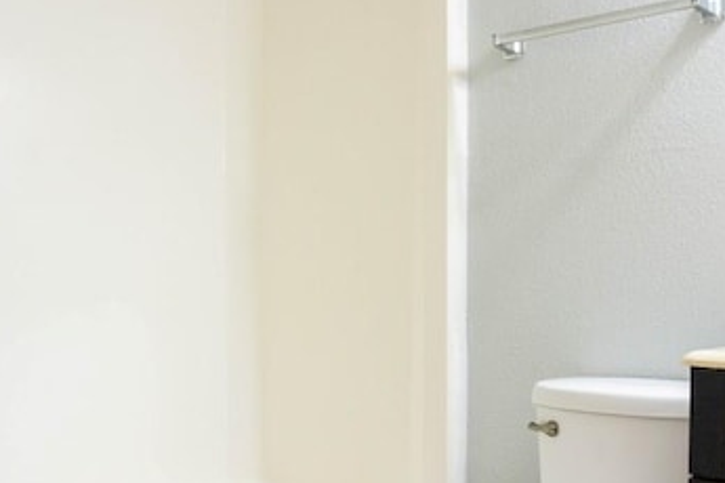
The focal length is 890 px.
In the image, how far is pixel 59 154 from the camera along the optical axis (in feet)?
7.72

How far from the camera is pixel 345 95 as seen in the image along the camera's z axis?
2.46 meters

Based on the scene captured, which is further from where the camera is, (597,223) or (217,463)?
(217,463)

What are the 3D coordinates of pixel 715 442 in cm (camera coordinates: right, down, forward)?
(50, 29, 121)

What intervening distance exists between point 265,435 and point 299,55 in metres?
1.10

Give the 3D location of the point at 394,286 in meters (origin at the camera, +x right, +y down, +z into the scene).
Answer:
(0.08, 0.12, 2.29)

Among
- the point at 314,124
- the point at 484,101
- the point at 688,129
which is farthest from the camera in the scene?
the point at 314,124

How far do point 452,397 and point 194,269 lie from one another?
34.2 inches

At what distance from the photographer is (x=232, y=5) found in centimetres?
271

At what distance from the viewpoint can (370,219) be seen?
2.37 m

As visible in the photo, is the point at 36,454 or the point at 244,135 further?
the point at 244,135

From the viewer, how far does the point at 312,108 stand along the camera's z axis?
2559mm

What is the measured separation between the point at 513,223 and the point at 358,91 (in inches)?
24.1

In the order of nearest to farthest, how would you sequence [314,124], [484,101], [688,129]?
[688,129] → [484,101] → [314,124]

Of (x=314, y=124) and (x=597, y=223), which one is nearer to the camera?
(x=597, y=223)

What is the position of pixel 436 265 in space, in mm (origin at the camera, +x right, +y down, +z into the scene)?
(181, 59, 2174)

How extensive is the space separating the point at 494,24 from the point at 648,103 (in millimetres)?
484

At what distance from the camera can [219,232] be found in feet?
8.68

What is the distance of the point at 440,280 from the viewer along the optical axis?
216 centimetres

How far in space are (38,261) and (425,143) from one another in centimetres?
98

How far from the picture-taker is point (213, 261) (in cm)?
263

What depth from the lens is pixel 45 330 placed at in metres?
2.29

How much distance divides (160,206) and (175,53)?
1.41 ft
